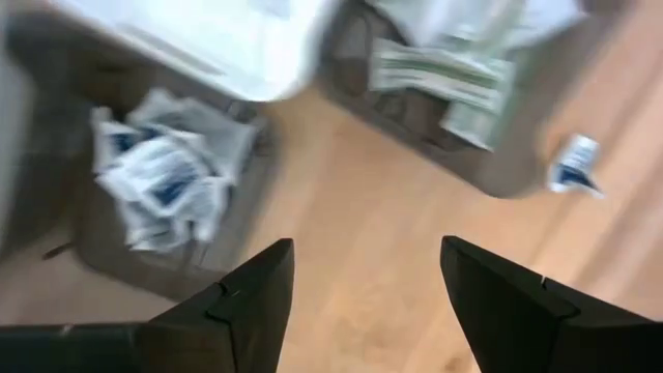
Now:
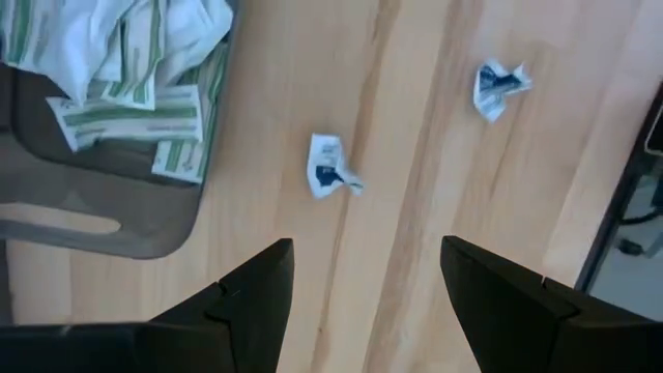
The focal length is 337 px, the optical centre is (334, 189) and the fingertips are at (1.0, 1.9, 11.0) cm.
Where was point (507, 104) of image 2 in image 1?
out of view
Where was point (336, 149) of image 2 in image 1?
[589, 154]
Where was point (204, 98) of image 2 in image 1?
[512, 79]
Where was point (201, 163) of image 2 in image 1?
[491, 132]
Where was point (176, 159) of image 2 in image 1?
[467, 121]
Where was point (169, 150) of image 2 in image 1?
[463, 112]
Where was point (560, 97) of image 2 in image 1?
out of view
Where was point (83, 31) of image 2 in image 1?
out of view
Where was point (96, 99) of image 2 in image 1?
[434, 51]
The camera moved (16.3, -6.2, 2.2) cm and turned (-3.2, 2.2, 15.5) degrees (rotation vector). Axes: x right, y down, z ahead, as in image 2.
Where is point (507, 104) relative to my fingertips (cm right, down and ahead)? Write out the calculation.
In image 1: out of view, so can't triangulate
Depth ≈ 24.2 cm
Right of the camera = (x − centre x) × depth ÷ focal length = (507 − 334) × 24.2 ÷ 337 = 12.4 cm
Down from the camera = (y − centre y) × depth ÷ focal length = (104 − 189) × 24.2 ÷ 337 = -6.1 cm
Offset = (right, down, depth) − fingertips = (12.4, -6.1, 24.2) − (1.0, 1.9, 11.0) = (11.4, -8.0, 13.2) cm
Between the fingers? no
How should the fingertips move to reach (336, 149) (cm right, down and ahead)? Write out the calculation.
In image 1: (589, 154)
Lens distortion: small
Without the rotation = (589, 154) rotated by (3.2, -2.2, -15.5) degrees = (552, 72)
Shift in x = 552 − 336 = 216 px
Pixels from centre = 552 − 334 = 218 px
Depth = (focal length × move right − pixels from centre × move ahead) ÷ shift = (337 × 16.3 − 218 × 2.2) ÷ 216 = (5493.1 − 479.6) ÷ 216 = 5013.5 ÷ 216 = 23.2 cm
Right of the camera = (x − centre x) × depth ÷ focal length = (336 − 334) × 23.2 ÷ 337 = 0.1 cm
Down from the camera = (y − centre y) × depth ÷ focal length = (149 − 189) × 23.2 ÷ 337 = -2.8 cm
Offset = (right, down, depth) − fingertips = (0.1, -2.8, 23.2) − (1.0, 1.9, 11.0) = (-0.9, -4.7, 12.2) cm
Between the fingers? no
